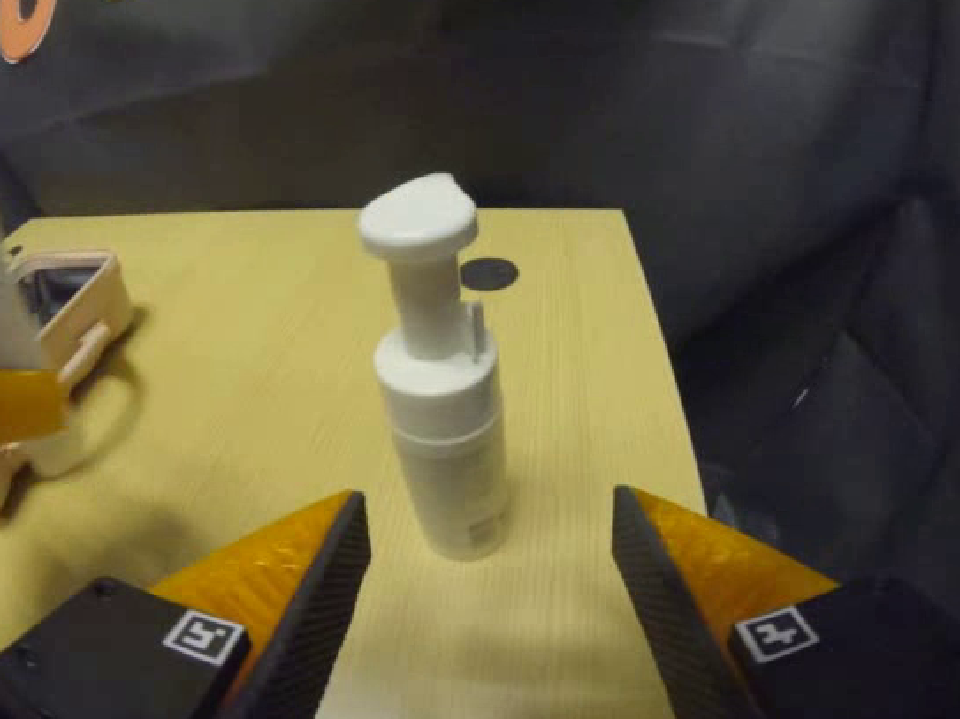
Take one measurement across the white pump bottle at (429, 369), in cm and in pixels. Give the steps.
True size ≈ 4.4 cm
Edge pixels: (377, 377), (497, 360)
Size in pixels = sqrt((497 - 377)^2 + (377 - 360)^2) = 121 px
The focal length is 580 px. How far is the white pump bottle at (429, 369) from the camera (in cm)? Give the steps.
Depth = focal length * true size / size in pixels = 580 * 4.4 / 121 = 21.1 cm
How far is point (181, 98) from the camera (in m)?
0.665
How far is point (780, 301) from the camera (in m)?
0.754
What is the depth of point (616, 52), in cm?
58.2
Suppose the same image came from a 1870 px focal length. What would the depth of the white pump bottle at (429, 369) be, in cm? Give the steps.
Depth = focal length * true size / size in pixels = 1870 * 4.4 / 121 = 68.0 cm
